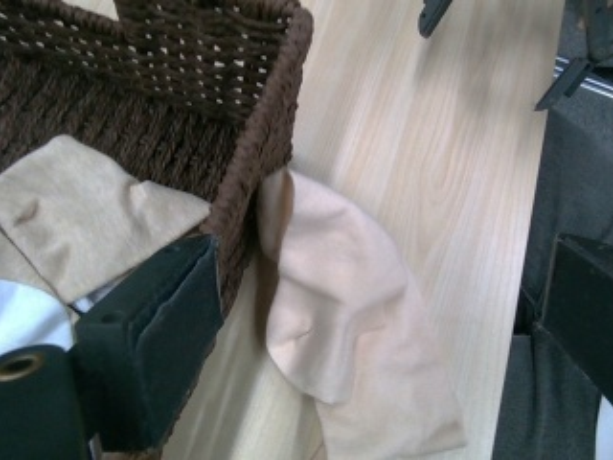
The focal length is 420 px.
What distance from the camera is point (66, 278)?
22.6 centimetres

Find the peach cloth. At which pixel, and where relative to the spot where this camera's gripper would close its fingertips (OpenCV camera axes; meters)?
(349, 307), offset (0.007, 0.040, 0.142)

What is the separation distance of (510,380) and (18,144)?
387mm

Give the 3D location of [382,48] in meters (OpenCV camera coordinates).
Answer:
(0.059, -0.141, 0.319)

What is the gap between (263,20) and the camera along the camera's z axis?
0.580 ft

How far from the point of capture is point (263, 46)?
0.19 m

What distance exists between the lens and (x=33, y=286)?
221 millimetres

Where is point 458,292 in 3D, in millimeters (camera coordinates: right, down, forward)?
(100, 41, 264)

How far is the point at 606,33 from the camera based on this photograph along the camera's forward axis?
0.23 meters

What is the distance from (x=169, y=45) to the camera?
21.4 centimetres

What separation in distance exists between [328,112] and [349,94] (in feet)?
0.07

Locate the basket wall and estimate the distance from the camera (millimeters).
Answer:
(253, 123), 154 millimeters

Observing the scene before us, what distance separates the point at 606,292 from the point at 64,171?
24.5 centimetres

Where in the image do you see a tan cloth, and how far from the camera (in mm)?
(81,209), 225 mm

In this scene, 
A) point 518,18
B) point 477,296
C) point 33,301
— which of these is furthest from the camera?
point 518,18

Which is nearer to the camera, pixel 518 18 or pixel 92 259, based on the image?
pixel 92 259

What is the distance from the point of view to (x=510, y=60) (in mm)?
330

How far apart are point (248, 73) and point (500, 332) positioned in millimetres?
217

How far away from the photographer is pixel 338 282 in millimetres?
257

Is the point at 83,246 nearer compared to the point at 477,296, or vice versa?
the point at 83,246
